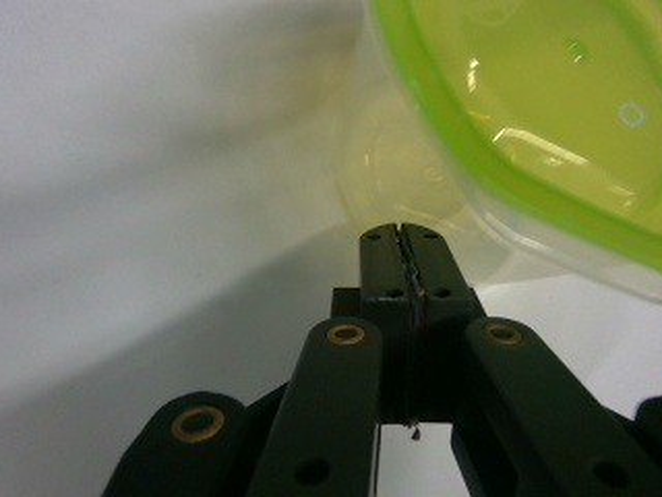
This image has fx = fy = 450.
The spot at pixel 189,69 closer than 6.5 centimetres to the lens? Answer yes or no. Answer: no
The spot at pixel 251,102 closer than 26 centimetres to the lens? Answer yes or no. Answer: yes
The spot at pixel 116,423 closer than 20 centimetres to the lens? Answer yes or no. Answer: yes
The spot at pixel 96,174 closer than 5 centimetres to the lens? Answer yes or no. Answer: no
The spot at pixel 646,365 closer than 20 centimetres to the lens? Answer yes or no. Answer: yes
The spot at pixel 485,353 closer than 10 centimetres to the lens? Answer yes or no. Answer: yes
